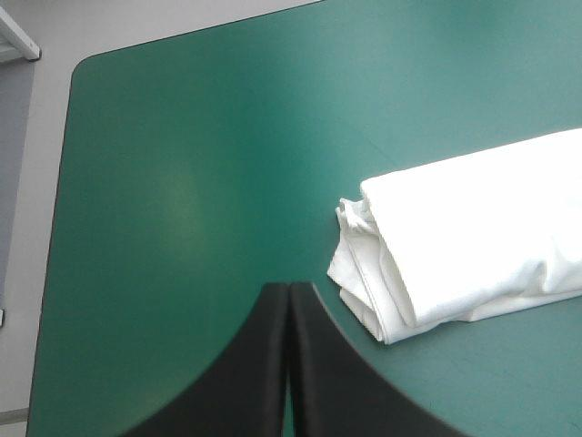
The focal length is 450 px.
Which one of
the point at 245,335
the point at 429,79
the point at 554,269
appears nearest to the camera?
the point at 245,335

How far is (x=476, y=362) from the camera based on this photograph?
0.398 m

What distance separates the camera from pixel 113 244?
0.526 meters

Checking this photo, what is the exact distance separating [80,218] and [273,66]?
0.311 meters

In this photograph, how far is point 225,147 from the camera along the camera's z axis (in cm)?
55.6

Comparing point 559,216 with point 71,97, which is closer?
point 559,216

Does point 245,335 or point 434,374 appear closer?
point 245,335

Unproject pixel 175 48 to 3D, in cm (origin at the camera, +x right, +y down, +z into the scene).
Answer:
(-16.0, -21.2, 65.1)

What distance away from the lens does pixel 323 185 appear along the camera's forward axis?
506 millimetres

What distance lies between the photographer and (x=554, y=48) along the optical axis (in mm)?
525

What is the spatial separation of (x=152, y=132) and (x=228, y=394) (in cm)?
56.0

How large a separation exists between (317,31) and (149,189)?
1.004 ft

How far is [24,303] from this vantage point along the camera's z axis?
4.742ft

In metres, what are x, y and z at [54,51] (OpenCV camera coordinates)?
(-1.002, -0.623, 1.955)

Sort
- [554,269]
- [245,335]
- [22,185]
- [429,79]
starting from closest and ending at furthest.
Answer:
[245,335] → [554,269] → [429,79] → [22,185]

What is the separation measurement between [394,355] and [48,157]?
1.648 meters

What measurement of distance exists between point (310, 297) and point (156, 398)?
399 millimetres

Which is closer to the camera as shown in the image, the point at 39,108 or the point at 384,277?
the point at 384,277

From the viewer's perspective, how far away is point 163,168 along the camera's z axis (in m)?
0.561

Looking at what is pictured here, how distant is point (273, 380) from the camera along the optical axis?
0.073 m

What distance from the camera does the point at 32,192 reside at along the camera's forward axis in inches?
64.47

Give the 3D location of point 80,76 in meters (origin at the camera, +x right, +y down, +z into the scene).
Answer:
(-0.302, -0.174, 0.662)

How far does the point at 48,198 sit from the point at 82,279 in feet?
4.128
